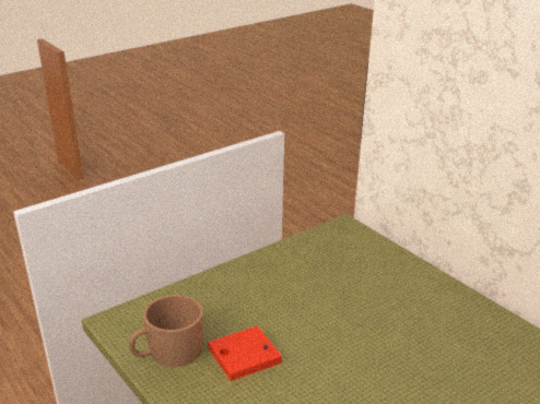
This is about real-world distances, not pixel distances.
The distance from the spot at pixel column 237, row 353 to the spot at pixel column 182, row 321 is 4.8 in.
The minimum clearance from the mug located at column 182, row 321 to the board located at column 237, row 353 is 0.3 in.
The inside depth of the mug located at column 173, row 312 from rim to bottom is 2.9 in.
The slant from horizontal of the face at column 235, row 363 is 0 degrees.
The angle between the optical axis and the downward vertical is 61 degrees.
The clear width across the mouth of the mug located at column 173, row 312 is 3.5 in.
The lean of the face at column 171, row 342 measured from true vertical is 1 degree.
